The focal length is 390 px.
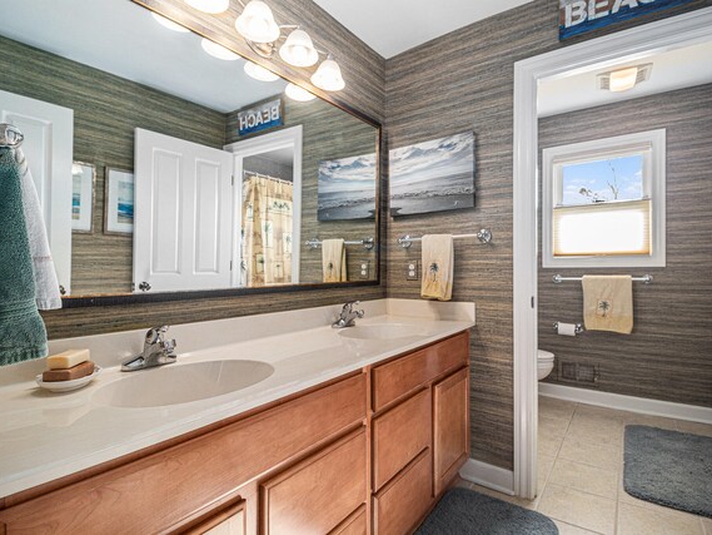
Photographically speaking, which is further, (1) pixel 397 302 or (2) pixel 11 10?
(1) pixel 397 302

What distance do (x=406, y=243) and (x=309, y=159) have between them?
2.46ft

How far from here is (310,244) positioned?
189 centimetres

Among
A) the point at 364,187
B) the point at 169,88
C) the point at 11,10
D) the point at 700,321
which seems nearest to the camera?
the point at 11,10

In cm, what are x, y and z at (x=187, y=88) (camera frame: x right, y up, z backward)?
(-59, 62, -134)

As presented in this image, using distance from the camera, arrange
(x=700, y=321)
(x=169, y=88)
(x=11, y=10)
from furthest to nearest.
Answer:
(x=700, y=321) > (x=169, y=88) > (x=11, y=10)

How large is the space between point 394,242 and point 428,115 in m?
0.74

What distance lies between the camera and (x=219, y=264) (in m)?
1.44

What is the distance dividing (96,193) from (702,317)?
3569mm

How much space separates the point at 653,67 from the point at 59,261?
3.30 metres

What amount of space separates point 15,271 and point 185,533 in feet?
1.87

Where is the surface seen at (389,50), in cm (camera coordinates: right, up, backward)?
(20, 128, -229)

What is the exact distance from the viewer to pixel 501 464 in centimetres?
195

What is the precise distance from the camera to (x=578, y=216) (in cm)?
320

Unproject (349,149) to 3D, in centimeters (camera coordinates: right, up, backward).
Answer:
(-3, 64, -211)

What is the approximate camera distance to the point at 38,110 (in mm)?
996

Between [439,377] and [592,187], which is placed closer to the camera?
[439,377]

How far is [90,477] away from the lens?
622mm

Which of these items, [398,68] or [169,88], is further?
[398,68]

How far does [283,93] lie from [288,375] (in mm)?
1257

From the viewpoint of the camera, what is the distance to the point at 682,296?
277 centimetres

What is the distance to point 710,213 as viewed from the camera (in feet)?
8.78

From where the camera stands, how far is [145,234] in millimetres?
1220
